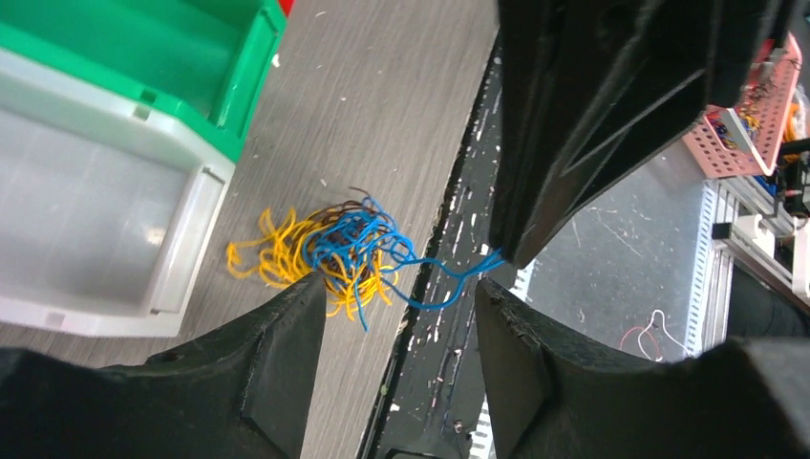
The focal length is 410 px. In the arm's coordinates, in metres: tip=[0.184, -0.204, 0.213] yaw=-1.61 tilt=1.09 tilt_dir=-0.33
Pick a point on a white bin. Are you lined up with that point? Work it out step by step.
White bin: at (117, 179)
Going straight down, the gripper lands at: (277, 285)
Gap right in the picture ≈ -0.111 m
Gap up in the picture ≈ 0.070 m
Picture right, in the arm's axes = (cos(yaw), sin(yaw)) = (cos(-1.61), sin(-1.61)) = (-0.039, -0.999)
Picture up, in the arm's axes = (-sin(yaw), cos(yaw)) = (0.999, -0.039)
Move = gap right * picture right + gap up * picture up = -0.111 * (-0.039, -0.999) + 0.070 * (0.999, -0.039) = (0.074, 0.108) m
New position = tip + move = (0.184, -0.204) + (0.074, 0.108) = (0.258, -0.096) m
Distance to move = sqrt(0.074^2 + 0.108^2) = 0.131 m
Lined up (within 0.02 m)? 0.131 >= 0.02, so no
